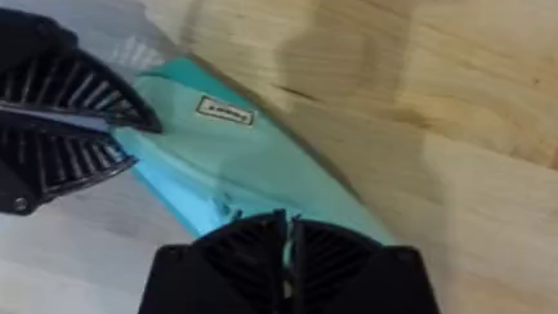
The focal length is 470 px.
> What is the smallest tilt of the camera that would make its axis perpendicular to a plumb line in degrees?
74°
